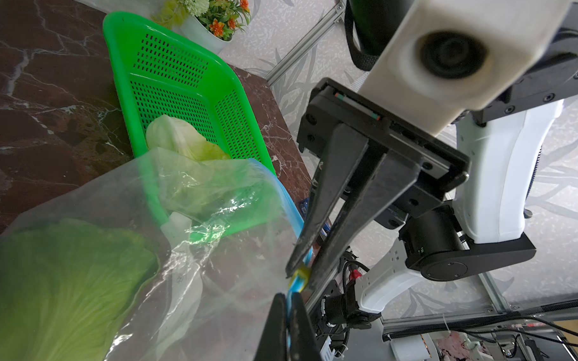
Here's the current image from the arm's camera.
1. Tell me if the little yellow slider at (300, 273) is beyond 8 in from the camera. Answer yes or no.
no
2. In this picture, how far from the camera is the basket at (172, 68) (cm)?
45.3 cm
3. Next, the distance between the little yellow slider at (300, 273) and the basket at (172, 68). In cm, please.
50.1 cm
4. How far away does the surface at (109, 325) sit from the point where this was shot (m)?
0.182 m
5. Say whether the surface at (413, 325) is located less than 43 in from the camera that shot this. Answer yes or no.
yes
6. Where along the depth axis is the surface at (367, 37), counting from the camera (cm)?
15.6 cm
